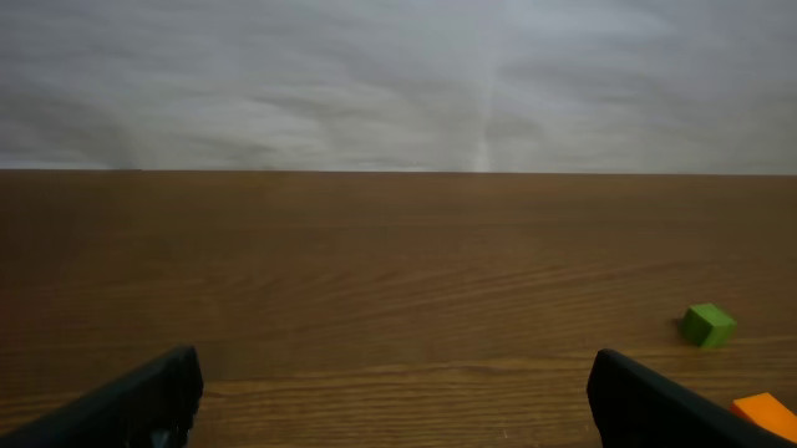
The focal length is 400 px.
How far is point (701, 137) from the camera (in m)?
0.704
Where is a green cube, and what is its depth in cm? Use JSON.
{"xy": [709, 325], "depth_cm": 34.8}
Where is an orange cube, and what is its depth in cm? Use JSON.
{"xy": [766, 415], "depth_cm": 29.3}
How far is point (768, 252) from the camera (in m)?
0.516
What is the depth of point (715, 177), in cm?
74.8
